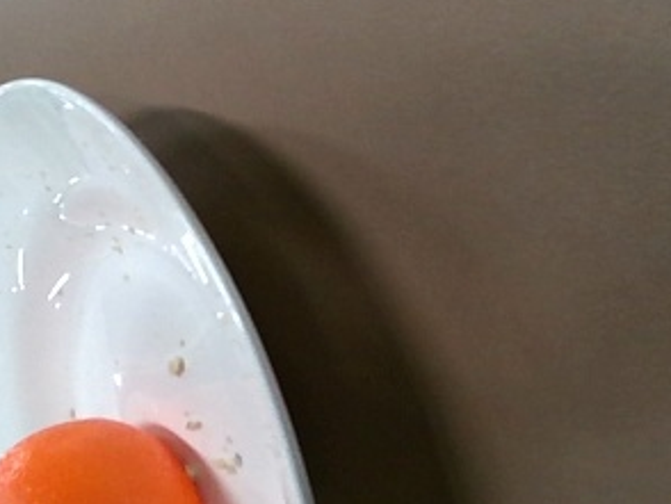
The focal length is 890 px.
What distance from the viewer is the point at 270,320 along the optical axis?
0.21m

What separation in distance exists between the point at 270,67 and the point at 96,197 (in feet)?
0.24

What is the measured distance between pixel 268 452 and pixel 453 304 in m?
0.06

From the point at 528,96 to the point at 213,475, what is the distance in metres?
0.13

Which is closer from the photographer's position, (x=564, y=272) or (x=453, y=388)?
(x=564, y=272)

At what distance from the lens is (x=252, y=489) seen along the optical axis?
0.22 meters

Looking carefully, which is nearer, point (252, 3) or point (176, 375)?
point (252, 3)

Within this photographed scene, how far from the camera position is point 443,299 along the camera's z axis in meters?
0.17

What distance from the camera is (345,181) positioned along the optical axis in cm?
18.7

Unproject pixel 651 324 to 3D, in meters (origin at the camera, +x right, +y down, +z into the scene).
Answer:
(0.049, 0.011, 0.141)

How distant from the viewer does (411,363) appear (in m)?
0.18

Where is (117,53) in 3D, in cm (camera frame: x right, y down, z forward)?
(-6.3, -5.8, 25.1)

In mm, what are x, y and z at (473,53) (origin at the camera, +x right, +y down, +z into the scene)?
(24, -35, 158)

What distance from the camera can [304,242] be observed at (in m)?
0.20

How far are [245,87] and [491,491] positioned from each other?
10.5 cm

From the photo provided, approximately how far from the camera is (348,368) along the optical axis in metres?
0.20

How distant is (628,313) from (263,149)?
3.74 inches

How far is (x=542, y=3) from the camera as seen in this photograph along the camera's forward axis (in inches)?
5.75

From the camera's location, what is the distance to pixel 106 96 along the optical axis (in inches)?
10.25

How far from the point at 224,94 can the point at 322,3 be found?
4.2 centimetres

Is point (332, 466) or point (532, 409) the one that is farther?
point (332, 466)

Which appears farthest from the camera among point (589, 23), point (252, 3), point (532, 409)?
point (252, 3)

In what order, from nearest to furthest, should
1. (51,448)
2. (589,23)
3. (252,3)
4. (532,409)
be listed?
(589,23)
(532,409)
(252,3)
(51,448)
